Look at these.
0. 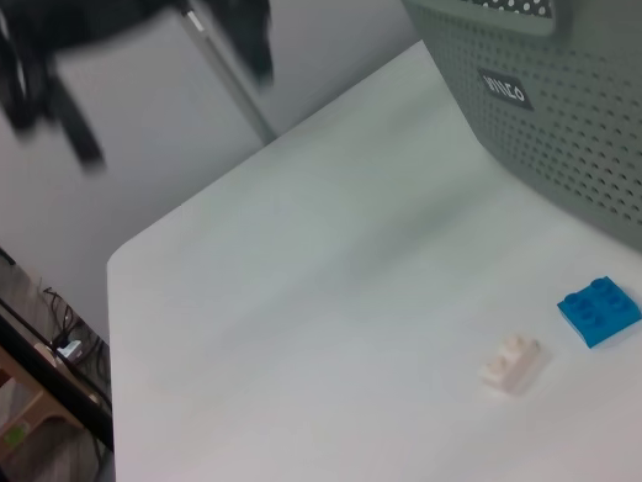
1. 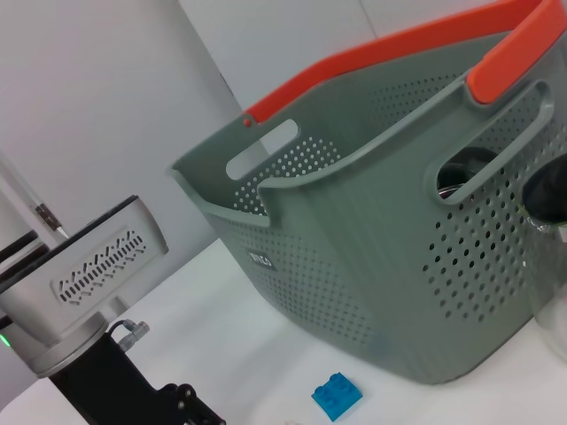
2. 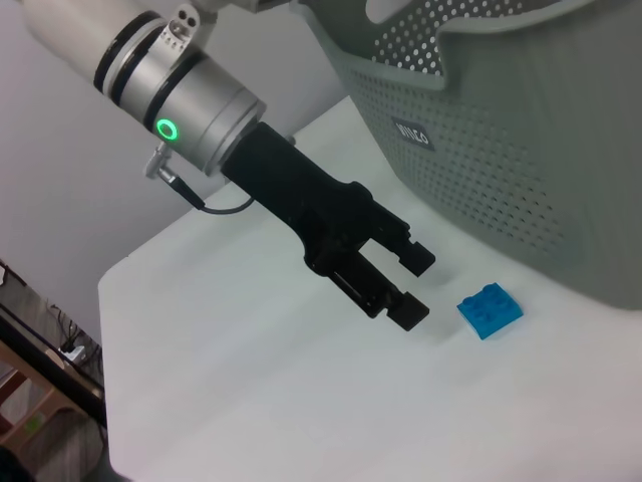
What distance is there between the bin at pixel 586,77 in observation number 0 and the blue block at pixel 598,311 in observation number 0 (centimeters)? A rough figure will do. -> They're about 13 cm apart.
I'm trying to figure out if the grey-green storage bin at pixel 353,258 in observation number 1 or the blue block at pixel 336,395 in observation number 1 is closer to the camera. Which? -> That would be the grey-green storage bin.
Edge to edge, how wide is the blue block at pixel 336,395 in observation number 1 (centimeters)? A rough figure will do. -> I'd put it at 3 cm.
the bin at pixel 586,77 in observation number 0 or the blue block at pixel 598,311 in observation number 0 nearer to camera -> Going with the bin.
